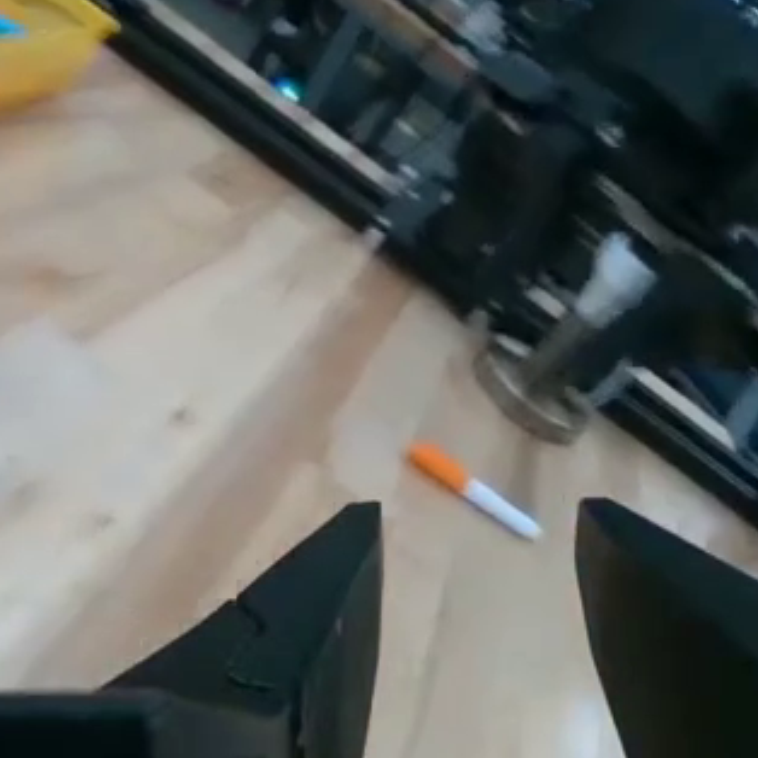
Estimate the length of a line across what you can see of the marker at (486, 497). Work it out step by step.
Real size ≈ 8.8 cm
Edge pixels: (411, 447), (539, 533)
Size in pixels = √((539 − 411)² + (533 − 447)²) = 154 px
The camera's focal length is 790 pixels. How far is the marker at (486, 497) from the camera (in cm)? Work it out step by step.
Distance = focal length × real size ÷ size in pixels = 790 × 8.8 ÷ 154 = 45.1 cm
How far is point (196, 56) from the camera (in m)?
0.65
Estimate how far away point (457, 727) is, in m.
0.31
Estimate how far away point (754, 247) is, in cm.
27.8
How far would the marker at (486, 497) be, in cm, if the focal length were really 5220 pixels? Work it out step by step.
Distance = focal length × real size ÷ size in pixels = 5220 × 8.8 ÷ 154 = 298.3 cm
